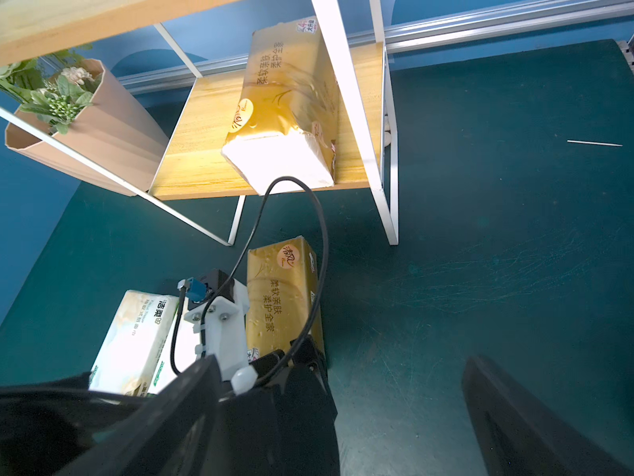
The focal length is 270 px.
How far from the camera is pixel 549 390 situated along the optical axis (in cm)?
28.0

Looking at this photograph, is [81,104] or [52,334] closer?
[81,104]

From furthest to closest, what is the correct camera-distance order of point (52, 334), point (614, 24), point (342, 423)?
point (52, 334), point (614, 24), point (342, 423)

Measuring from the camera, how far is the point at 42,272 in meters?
0.616

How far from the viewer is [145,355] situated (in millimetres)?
403

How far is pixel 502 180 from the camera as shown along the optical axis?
378mm

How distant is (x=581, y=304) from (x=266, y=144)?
0.392 meters

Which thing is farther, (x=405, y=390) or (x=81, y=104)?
(x=81, y=104)

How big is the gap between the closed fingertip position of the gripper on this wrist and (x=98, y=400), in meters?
0.105

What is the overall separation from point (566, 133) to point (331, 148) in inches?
15.33

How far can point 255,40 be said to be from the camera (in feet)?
0.929

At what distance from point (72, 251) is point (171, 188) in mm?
444

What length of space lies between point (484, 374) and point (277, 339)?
273 mm

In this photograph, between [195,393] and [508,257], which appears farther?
[508,257]

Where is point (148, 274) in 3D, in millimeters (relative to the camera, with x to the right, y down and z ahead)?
(-309, 61, 522)

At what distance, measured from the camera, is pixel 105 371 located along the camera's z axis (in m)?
0.409

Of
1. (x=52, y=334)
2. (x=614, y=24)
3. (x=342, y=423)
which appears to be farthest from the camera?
(x=52, y=334)

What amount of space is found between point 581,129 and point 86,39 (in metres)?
0.581

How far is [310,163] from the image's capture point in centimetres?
23.9

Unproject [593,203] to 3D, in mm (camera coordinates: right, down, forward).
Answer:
(374, -43, 328)

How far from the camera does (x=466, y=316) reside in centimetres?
33.1

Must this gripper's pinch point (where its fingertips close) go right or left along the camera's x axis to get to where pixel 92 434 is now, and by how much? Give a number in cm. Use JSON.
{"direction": "left", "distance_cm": 10.0}

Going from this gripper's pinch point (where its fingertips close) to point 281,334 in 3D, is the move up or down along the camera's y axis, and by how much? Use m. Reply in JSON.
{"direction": "down", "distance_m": 0.059}

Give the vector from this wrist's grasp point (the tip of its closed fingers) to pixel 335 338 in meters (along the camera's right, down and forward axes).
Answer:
(0.019, 0.082, 0.278)

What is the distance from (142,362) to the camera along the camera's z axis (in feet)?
1.310

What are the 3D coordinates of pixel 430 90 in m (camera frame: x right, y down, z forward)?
(0.220, -0.264, 0.484)

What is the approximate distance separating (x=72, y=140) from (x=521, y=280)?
692 millimetres
